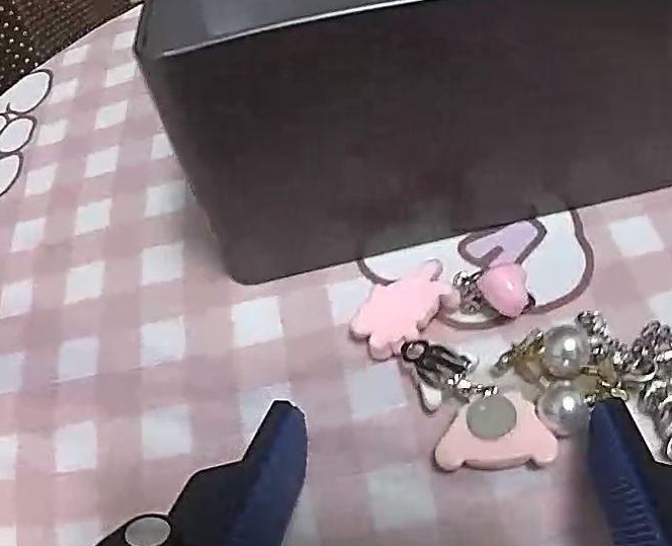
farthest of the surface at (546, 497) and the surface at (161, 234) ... surface at (161, 234)
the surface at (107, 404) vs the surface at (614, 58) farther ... surface at (107, 404)
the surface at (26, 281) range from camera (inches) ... 7
